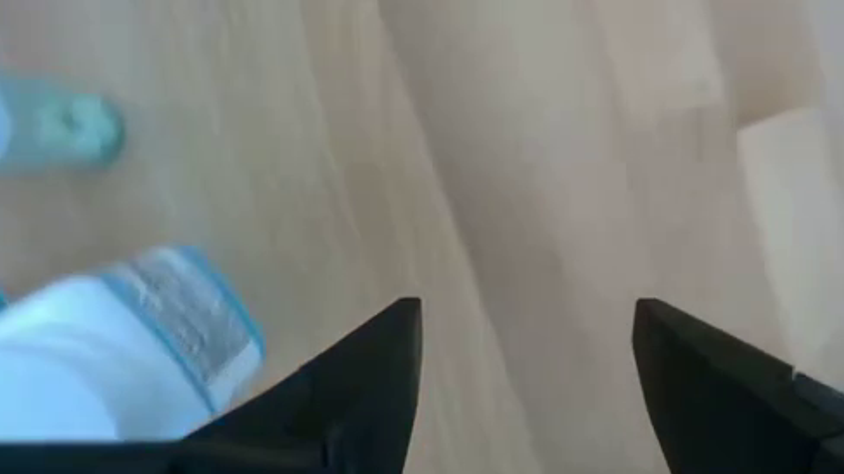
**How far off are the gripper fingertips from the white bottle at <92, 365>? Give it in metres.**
0.084

